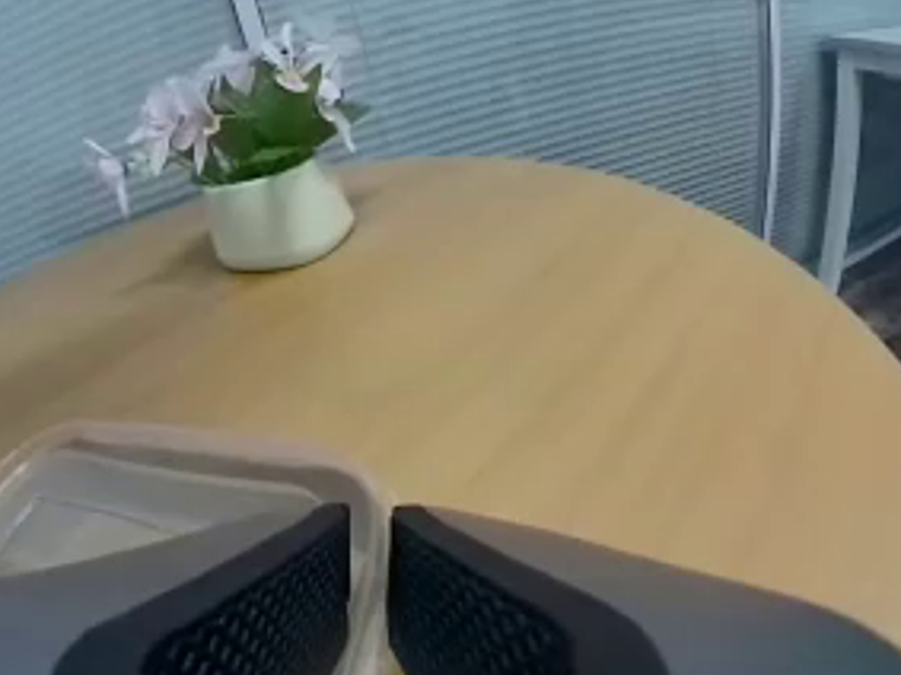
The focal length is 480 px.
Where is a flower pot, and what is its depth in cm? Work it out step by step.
Location: (284, 221)
Endpoints: (211, 236), (344, 203)
Span in pixels = √((344 - 211)² + (236 - 203)²) = 137 px
Real span ≈ 11.7 cm
Depth = focal length × real span / span in pixels = 480 × 11.7 / 137 = 41.0 cm
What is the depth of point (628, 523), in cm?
14.1
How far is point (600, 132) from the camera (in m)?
0.88
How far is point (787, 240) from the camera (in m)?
1.12
